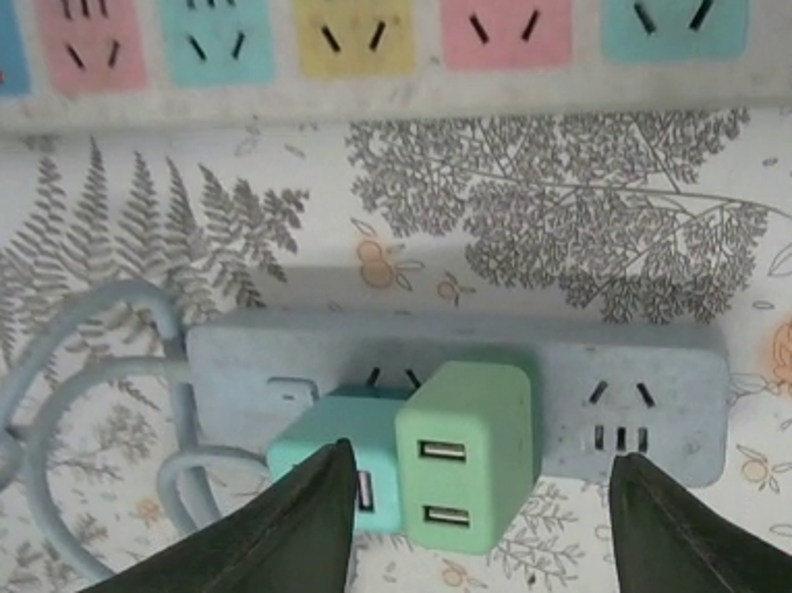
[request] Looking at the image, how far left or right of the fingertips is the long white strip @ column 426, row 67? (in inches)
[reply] left 0.6
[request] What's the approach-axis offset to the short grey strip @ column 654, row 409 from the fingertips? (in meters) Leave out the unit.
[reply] 0.060
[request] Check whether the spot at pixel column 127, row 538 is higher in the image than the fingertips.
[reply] No.
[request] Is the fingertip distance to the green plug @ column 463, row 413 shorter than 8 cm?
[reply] Yes.
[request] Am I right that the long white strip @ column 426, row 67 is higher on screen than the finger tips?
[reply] Yes.
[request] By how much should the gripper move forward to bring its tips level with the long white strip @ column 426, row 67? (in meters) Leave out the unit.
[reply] 0.117
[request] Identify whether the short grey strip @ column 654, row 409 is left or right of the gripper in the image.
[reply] right
